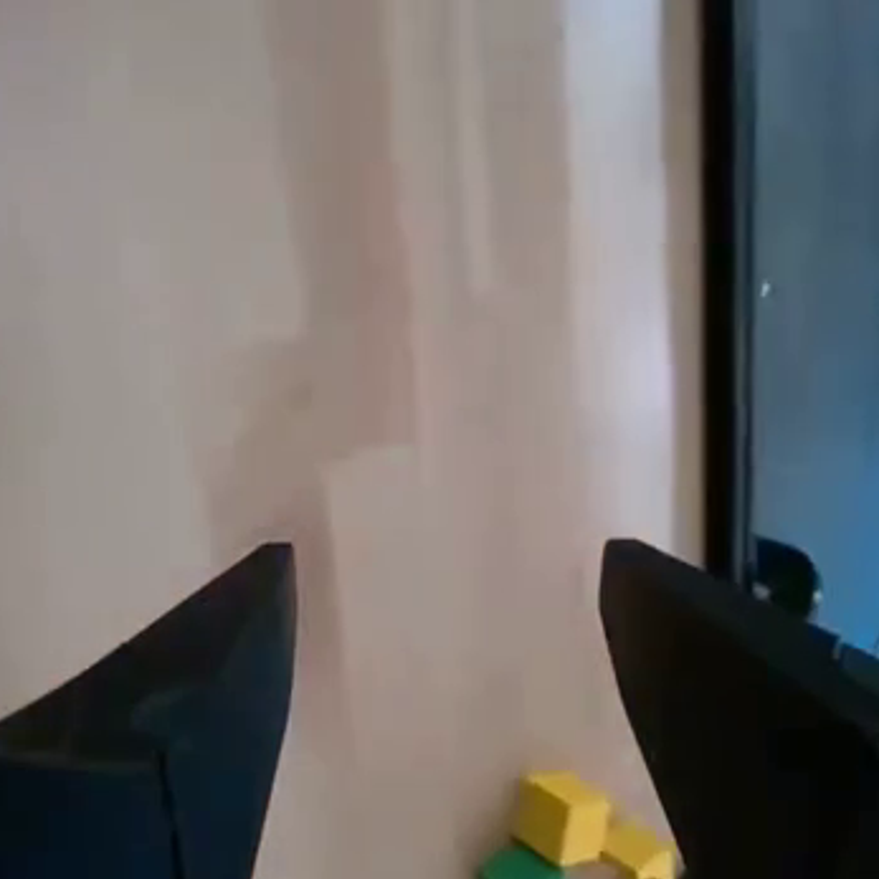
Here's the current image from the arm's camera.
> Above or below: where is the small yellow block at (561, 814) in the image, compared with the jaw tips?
below
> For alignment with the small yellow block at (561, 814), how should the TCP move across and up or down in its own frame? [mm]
77 mm right / 235 mm down
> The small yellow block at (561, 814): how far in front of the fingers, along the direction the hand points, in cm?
20.4 cm
